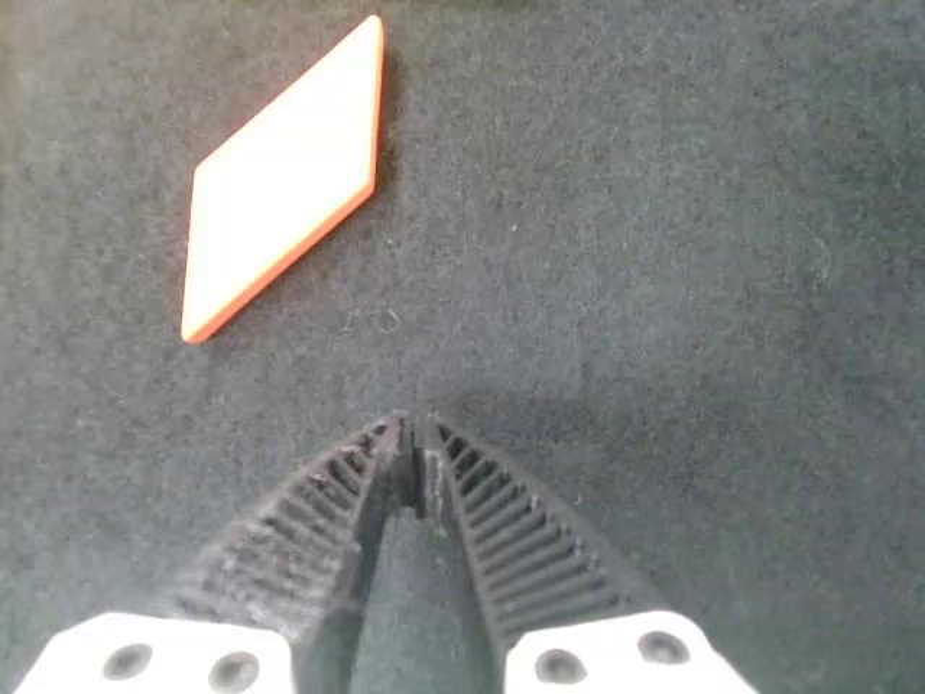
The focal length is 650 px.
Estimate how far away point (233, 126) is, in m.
0.137
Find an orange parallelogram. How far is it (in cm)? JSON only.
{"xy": [285, 174], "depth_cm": 13.3}
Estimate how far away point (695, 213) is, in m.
0.138
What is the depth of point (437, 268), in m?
0.138
